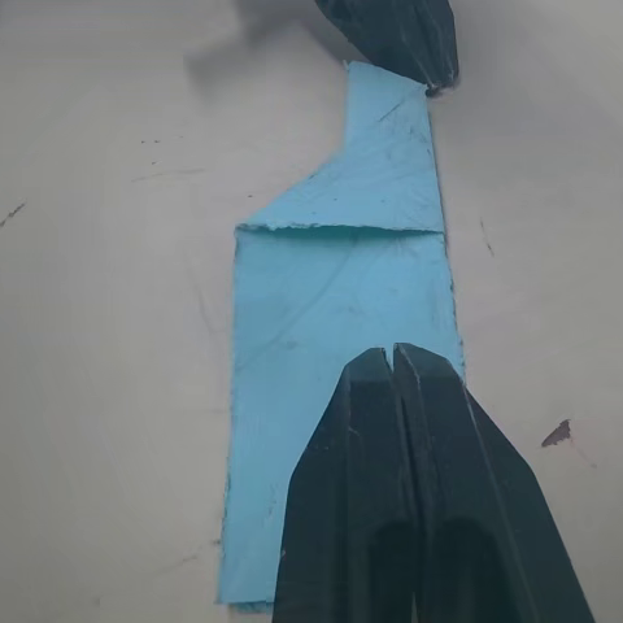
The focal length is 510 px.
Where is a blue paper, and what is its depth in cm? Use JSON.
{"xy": [342, 271], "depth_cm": 12.0}
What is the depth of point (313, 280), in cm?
11.9
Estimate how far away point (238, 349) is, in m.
0.112
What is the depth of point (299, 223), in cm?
12.5
